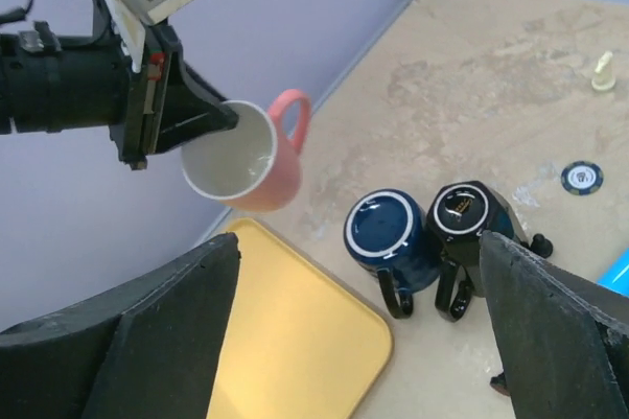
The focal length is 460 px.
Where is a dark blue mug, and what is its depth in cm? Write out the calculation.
Pixel: (391, 243)
Edge pixels: (362, 197), (423, 287)
Size in the image = √((423 − 362)² + (287 − 197)²) = 109 px
True size ≈ 11.1 cm
Depth = focal length × true size / size in the image = 460 × 11.1 / 109 = 46.8 cm
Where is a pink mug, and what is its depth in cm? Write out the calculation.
Pixel: (240, 162)
Edge pixels: (235, 207), (249, 102)
Size in the image = √((249 − 235)² + (207 − 102)²) = 106 px
True size ≈ 8.5 cm
Depth = focal length × true size / size in the image = 460 × 8.5 / 106 = 36.9 cm
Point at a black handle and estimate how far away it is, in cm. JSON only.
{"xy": [400, 306], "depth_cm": 44.3}
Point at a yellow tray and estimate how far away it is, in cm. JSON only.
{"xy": [308, 342], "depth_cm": 50.6}
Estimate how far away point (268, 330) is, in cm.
53.6
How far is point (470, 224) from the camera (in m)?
0.372
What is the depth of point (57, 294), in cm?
61.4
